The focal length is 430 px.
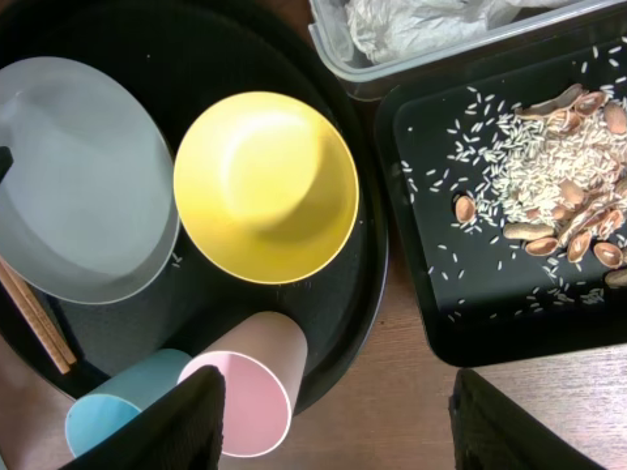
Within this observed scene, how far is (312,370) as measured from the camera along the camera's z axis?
13.58 inches

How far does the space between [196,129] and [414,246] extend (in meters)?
0.166

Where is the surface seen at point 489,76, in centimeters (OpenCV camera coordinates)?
(11.2, -10.1, 26.3)

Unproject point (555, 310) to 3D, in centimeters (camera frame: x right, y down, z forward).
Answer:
(17.1, 5.3, 28.9)

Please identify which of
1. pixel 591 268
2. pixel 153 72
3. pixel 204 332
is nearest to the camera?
pixel 591 268

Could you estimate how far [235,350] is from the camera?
0.268m

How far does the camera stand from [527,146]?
267 mm

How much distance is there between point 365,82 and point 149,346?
0.284 metres

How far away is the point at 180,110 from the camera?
1.037ft

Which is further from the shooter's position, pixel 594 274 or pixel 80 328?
pixel 80 328

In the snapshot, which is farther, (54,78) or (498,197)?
(54,78)

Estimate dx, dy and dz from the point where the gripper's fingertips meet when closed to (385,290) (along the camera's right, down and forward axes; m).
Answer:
(0.050, 0.007, 0.224)

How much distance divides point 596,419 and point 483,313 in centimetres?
12.0

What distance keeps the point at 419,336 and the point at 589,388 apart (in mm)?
130

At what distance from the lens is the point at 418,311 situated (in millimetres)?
316

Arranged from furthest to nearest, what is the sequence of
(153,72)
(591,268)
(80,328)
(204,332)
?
(80,328) → (204,332) → (153,72) → (591,268)

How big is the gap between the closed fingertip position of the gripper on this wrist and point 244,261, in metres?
0.217

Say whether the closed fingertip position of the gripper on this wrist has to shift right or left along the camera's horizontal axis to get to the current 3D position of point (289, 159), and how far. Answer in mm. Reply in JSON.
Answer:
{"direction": "left", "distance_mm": 21}

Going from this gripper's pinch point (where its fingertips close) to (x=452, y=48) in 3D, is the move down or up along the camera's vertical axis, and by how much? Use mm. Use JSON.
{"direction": "up", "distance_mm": 140}

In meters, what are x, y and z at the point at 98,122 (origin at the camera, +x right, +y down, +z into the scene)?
(-0.164, -0.087, 0.332)

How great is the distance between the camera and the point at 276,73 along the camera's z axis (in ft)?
0.960

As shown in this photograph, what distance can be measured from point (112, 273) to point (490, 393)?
1.157 feet

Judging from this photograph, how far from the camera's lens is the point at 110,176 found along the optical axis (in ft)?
1.124

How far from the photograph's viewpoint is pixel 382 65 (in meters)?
0.254

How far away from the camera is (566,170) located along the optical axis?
0.861 feet

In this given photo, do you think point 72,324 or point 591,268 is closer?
point 591,268

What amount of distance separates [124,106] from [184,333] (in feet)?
0.614
